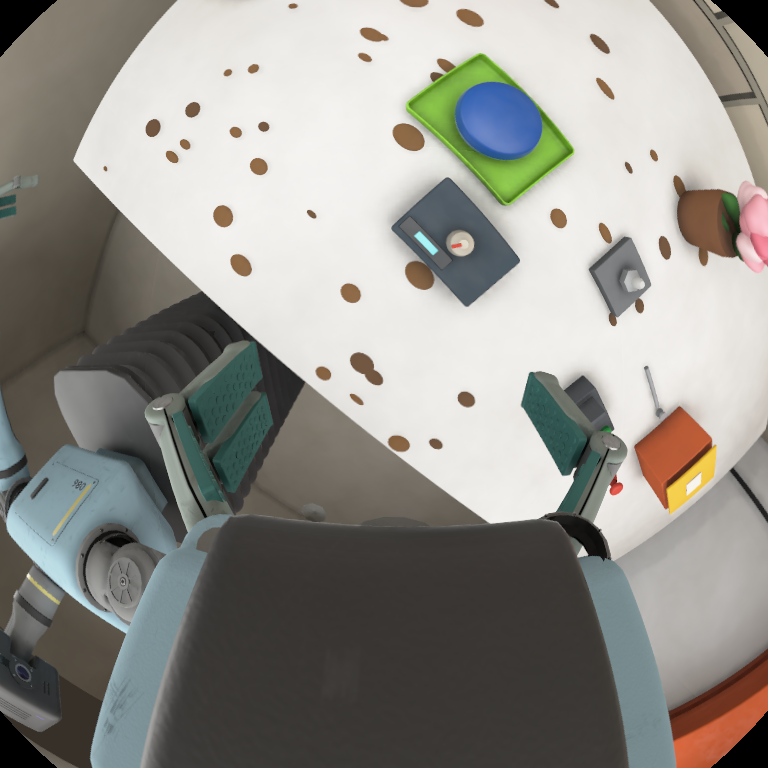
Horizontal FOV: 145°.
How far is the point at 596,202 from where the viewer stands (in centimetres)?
29.7

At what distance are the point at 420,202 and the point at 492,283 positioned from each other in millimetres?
124

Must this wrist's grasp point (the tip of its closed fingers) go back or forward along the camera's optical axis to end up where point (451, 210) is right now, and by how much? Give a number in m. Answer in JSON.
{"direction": "forward", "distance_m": 0.156}

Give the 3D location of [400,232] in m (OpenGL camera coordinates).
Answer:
(0.018, 0.166, -0.305)

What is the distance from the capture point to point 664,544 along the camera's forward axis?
75.9 centimetres

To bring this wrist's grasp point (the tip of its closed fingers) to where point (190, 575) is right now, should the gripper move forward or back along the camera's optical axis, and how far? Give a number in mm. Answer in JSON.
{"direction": "back", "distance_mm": 100}

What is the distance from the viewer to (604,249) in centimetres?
32.9

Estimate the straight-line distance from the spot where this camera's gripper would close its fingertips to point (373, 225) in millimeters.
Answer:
293

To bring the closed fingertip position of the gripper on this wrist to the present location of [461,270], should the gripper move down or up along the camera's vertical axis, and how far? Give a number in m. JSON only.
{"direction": "up", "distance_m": 0.130}

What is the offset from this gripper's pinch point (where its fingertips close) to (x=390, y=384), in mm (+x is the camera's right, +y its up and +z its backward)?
(5, 0, -324)

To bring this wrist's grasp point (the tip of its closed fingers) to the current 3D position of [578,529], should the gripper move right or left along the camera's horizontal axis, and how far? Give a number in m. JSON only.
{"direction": "right", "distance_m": 0.031}

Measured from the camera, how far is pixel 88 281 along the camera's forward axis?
1.132 m

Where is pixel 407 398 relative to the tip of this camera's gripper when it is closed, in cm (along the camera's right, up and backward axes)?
(3.2, -2.1, -33.5)

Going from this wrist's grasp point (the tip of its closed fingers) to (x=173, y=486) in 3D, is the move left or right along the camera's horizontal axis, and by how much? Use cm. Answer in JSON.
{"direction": "left", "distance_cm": 5.6}

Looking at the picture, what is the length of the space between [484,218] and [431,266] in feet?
0.275

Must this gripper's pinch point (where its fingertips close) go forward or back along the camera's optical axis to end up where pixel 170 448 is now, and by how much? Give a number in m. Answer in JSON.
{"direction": "back", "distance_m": 0.066}

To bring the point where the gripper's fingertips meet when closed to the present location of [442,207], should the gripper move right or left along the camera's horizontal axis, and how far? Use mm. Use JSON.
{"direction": "right", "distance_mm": 59}

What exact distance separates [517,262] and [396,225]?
14.6 centimetres

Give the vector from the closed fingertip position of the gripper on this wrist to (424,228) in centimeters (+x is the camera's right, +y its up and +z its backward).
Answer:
(4.0, 17.1, -16.9)

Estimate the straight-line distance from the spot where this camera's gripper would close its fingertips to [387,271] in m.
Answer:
0.283
